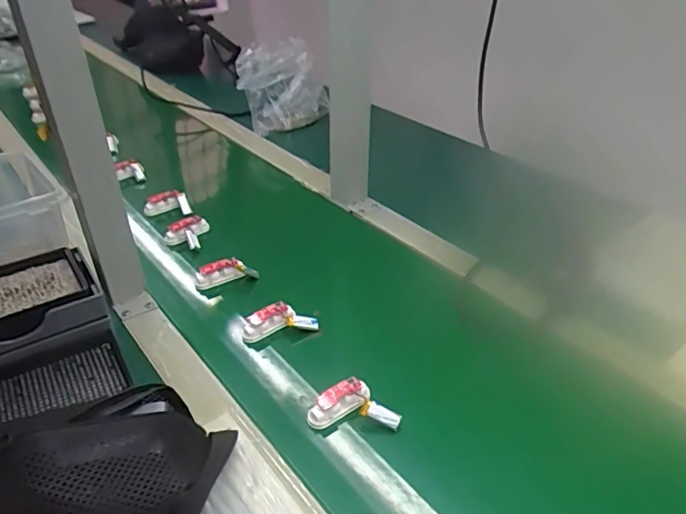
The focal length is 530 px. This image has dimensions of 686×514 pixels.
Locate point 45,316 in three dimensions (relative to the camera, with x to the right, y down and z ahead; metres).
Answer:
(-0.270, 0.054, 0.481)

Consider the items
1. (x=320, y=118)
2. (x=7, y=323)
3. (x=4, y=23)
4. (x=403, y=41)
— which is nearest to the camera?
(x=7, y=323)

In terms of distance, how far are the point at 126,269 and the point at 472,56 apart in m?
0.79

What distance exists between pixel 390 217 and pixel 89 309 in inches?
16.06

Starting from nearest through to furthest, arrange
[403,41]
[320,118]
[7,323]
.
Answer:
[7,323], [403,41], [320,118]

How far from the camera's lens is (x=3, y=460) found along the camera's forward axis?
0.32 meters

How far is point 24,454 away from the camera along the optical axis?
32.6 centimetres

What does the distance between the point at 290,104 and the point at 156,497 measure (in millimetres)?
807

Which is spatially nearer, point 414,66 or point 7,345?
point 7,345

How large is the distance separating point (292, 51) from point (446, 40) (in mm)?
344

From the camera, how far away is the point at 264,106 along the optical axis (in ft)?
3.41

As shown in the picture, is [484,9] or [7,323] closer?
[7,323]

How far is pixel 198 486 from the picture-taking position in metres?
0.36

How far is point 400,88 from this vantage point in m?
0.76

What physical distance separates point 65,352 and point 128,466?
0.19 metres

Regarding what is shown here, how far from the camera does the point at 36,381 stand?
47.9 cm

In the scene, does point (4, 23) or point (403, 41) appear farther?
point (4, 23)

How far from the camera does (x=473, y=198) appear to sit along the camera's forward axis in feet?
3.30

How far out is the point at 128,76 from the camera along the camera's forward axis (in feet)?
4.48

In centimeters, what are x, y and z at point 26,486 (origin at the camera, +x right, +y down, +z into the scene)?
(-18.8, 13.7, 31.5)

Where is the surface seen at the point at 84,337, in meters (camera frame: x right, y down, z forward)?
(-0.245, 0.076, 0.502)

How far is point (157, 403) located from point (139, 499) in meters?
0.08

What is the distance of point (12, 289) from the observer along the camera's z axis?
1.687 feet
